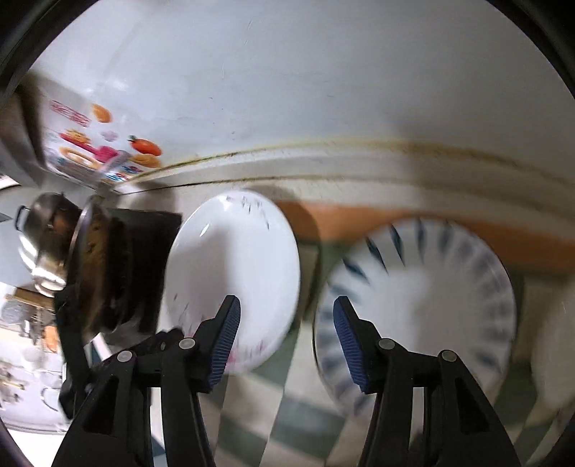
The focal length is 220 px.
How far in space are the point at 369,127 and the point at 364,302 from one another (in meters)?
0.16

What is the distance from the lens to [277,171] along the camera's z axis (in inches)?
10.37

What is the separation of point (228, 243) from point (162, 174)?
22.6cm

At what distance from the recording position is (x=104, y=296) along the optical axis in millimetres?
279

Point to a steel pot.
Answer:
(47, 230)

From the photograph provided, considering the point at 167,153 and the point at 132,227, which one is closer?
the point at 167,153

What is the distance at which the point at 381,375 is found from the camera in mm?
61

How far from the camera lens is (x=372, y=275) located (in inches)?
7.60

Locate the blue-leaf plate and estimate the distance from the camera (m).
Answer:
(424, 302), 0.169 m

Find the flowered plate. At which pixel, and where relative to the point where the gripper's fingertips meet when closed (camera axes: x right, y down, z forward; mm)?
(234, 273), offset (-66, 1, 144)

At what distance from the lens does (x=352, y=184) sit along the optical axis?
230mm

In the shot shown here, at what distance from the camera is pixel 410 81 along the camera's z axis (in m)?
0.10

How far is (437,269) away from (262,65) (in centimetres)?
22.4

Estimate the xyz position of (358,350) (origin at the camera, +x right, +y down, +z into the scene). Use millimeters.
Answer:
(27, 40, 74)

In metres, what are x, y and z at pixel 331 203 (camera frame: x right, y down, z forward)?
(0.049, -0.043, 0.236)

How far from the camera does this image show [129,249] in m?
0.35

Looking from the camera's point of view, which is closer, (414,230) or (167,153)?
(414,230)

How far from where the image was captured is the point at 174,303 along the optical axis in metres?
0.29

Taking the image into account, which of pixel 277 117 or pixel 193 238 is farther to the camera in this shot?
pixel 193 238

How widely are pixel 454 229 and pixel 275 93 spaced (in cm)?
19.0
